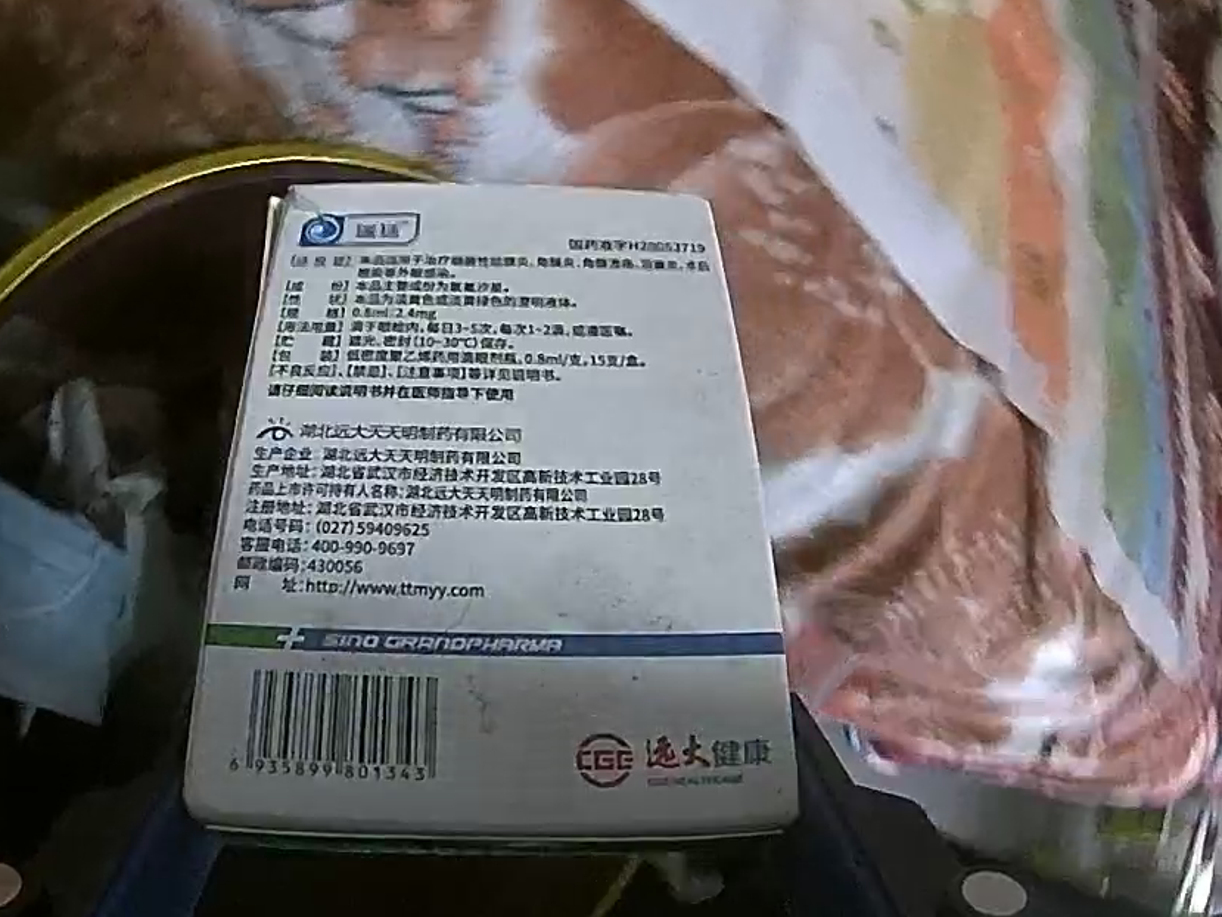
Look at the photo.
Operator: The white box: how wide? Answer in mm.
Robot: about 68 millimeters
Operator: Could you estimate how far the white box is from the camera? Answer in mm.
Robot: about 107 millimeters
